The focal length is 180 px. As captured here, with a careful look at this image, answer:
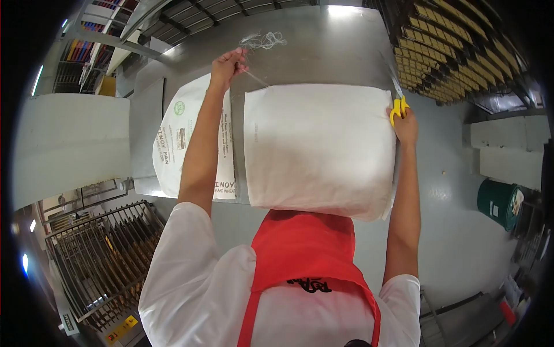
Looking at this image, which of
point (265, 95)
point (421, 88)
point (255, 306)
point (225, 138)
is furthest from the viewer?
point (421, 88)

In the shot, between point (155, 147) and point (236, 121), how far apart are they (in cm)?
41.8

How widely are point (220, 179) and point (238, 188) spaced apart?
0.246ft

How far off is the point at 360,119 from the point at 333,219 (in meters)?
0.404

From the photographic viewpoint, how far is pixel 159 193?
69.4 cm

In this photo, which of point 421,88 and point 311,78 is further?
point 421,88

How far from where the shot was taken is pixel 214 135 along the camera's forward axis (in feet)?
1.163

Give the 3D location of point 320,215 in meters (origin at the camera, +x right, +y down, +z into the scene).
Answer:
(0.126, 0.117, 0.639)

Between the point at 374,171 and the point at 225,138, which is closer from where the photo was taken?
the point at 374,171

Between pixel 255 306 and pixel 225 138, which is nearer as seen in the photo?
pixel 255 306

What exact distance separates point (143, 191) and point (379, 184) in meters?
1.054

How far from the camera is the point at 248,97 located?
1.523 feet

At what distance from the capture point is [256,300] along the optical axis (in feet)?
0.596

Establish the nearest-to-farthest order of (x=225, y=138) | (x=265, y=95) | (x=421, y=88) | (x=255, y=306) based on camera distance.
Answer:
(x=255, y=306) < (x=265, y=95) < (x=225, y=138) < (x=421, y=88)

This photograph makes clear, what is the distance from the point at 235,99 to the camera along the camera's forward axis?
0.516 m

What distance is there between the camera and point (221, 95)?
0.360 meters

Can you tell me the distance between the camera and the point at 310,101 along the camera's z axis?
16.83 inches

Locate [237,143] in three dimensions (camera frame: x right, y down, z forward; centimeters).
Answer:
(-15.7, -12.8, 54.6)

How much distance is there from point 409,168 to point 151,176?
3.228ft

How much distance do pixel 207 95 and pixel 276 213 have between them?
1.581 ft

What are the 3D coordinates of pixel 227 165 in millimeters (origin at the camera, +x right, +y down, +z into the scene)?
(-193, -62, 562)

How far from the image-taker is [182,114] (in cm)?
57.2

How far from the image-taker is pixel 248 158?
51.8cm
